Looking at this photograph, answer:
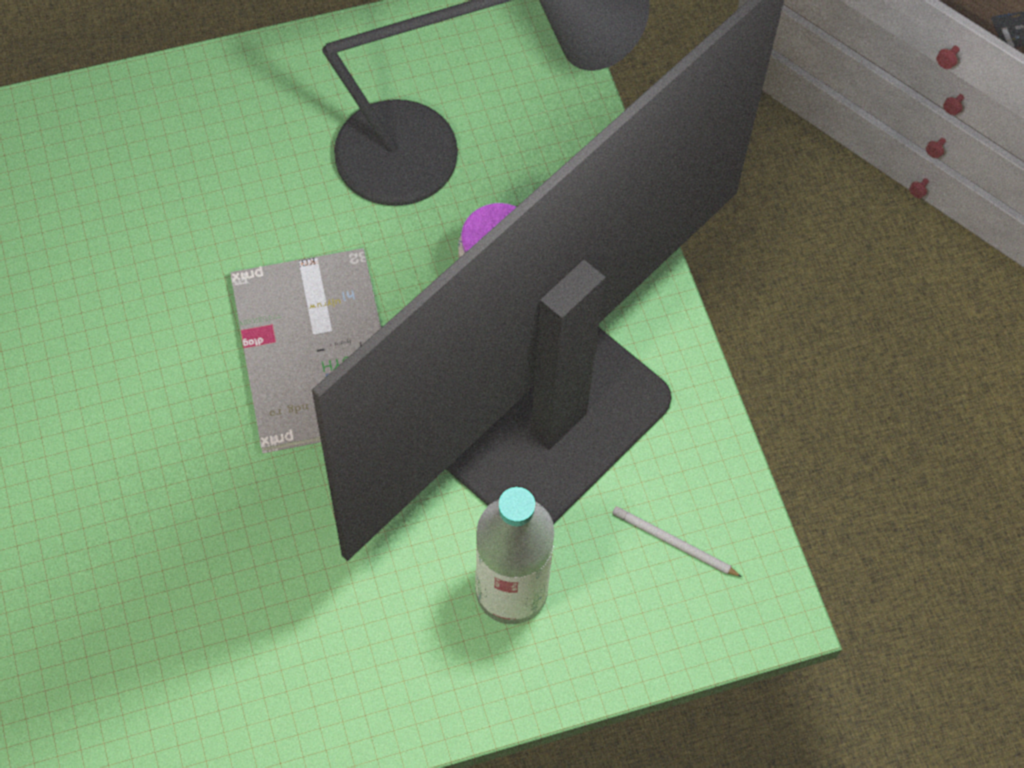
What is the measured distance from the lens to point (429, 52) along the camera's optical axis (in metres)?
1.96

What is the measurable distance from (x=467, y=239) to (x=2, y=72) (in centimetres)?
135.9

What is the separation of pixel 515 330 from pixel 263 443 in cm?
34.6

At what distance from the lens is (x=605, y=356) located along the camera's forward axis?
1.78 m

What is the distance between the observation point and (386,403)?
4.551ft

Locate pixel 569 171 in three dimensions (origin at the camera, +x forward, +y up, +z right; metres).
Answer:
(1.365, 0.164, 0.044)

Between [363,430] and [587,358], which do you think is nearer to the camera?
[363,430]

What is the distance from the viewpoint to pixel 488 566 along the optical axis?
155.4 cm

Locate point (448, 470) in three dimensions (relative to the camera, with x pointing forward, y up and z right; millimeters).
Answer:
(1730, -85, -62)

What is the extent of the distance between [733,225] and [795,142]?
186 mm

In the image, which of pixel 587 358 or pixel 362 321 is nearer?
pixel 587 358

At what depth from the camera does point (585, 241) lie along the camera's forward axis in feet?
4.92

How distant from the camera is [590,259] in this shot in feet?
5.05

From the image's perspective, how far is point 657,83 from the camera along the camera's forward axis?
4.603 ft

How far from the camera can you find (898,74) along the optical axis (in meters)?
2.53

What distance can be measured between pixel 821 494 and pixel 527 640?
93.4 cm

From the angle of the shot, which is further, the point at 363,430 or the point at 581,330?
the point at 581,330
